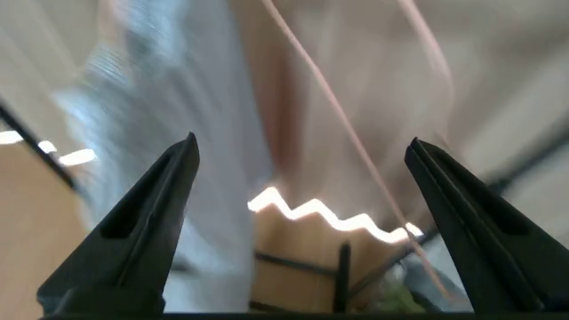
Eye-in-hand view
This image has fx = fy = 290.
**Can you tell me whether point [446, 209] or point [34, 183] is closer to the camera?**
It's point [446, 209].

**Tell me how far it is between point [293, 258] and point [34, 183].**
approx 971mm

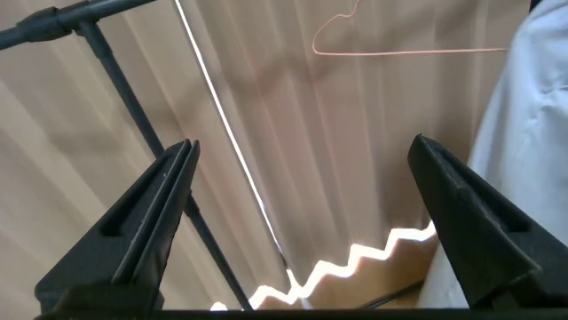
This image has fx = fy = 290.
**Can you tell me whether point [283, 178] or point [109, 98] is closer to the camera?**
It's point [109, 98].

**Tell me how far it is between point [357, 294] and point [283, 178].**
approx 650mm

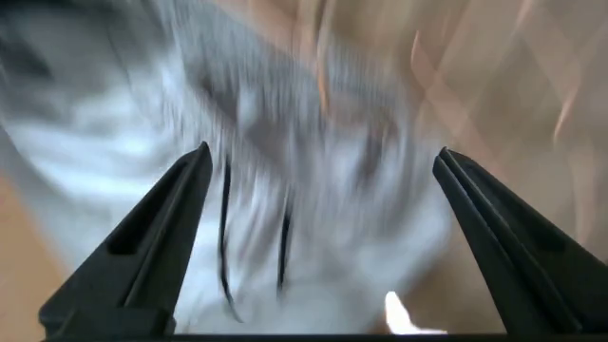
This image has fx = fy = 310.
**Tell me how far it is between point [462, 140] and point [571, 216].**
approx 227mm

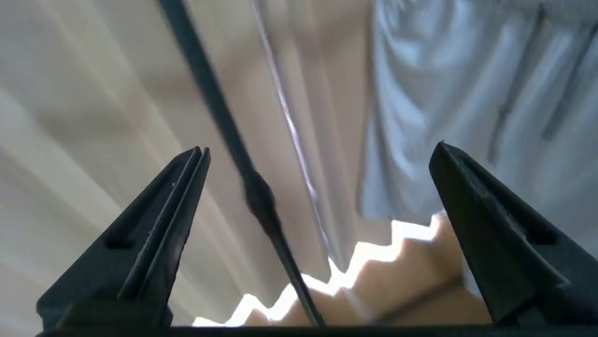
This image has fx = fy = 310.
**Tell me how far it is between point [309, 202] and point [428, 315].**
approx 575mm

